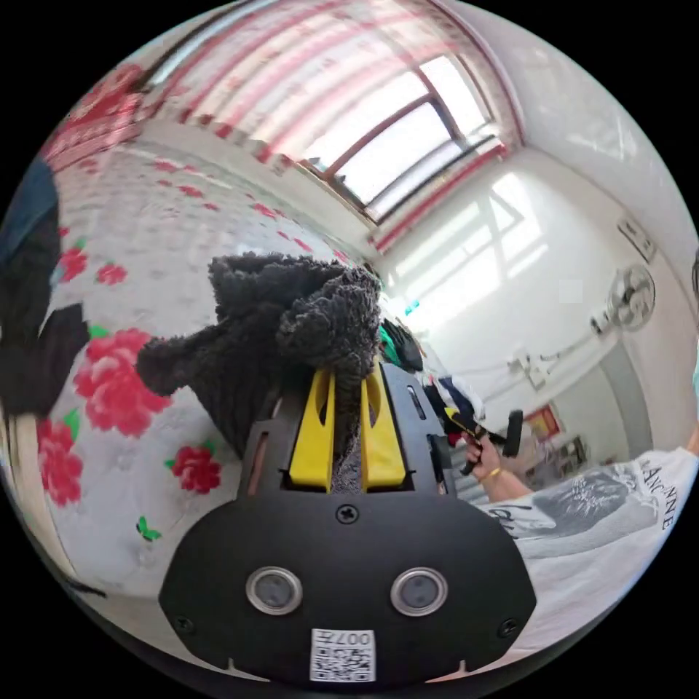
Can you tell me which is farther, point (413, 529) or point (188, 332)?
point (188, 332)

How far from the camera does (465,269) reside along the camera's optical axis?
163.5cm

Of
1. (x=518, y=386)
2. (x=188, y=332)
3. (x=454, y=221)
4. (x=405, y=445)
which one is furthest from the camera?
(x=454, y=221)

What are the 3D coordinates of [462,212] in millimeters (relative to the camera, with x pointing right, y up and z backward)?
(1156, 1503, -1650)

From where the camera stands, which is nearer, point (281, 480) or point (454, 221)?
point (281, 480)

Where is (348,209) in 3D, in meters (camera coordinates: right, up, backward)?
(-0.038, 1.412, -1.684)

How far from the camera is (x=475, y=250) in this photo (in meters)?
1.57

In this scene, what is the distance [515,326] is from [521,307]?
6.72 inches

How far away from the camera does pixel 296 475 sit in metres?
0.06

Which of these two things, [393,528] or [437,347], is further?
[437,347]

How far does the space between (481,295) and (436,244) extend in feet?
2.47

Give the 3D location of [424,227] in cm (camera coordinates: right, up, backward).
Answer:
(79.9, 142.8, -194.2)

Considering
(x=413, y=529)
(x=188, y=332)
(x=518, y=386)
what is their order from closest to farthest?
(x=413, y=529), (x=188, y=332), (x=518, y=386)

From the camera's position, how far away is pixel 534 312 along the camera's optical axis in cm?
121.7

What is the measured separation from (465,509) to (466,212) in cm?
247.5

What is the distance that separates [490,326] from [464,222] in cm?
112.5

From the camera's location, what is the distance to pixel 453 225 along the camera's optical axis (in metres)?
1.72

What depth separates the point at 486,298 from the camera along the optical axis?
1.50 metres

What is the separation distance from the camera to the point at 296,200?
4.743 feet

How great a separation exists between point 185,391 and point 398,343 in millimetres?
901

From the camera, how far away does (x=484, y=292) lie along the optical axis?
1514 mm

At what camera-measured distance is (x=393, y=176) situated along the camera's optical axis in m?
1.72

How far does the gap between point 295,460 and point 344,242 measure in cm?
233.3
